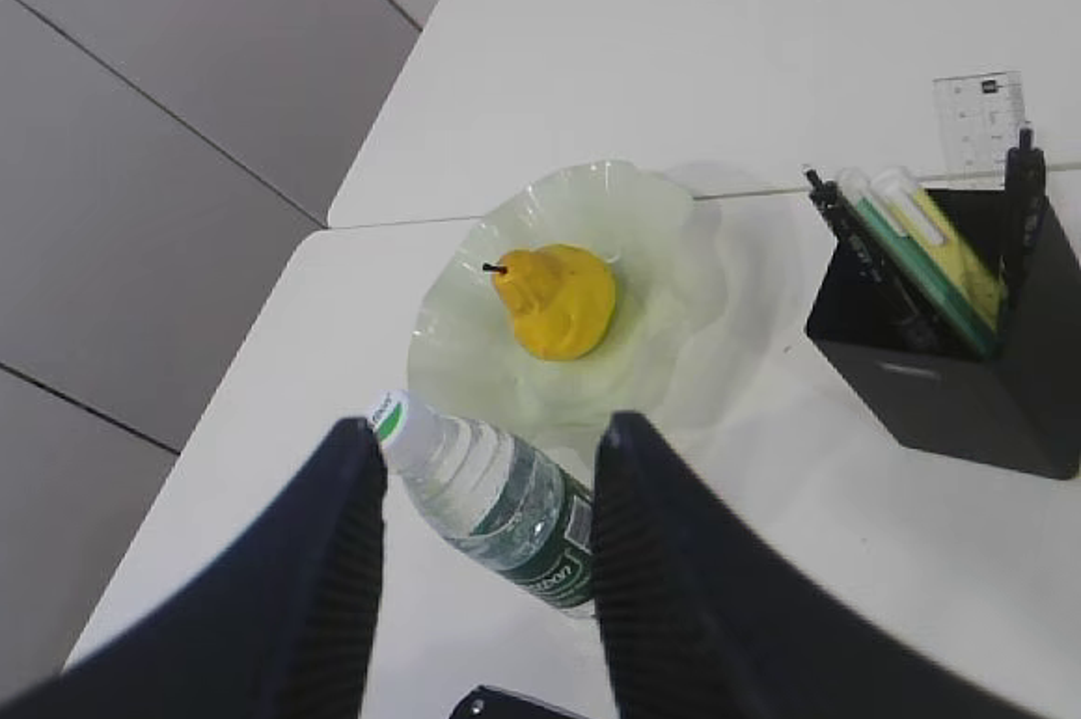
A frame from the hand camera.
Work out how far the bottle located at column 491, row 494 is from the yellow pear located at column 556, row 289. A rough figure will do.
=> Approximately 18 cm
Which has the lower depth value, the bottle located at column 491, row 494 or the yellow pear located at column 556, row 289?
=> The bottle
How wide do my fingers need to spread to hold the yellow pear located at column 556, row 289? A rough figure will do.
=> Approximately 7 cm
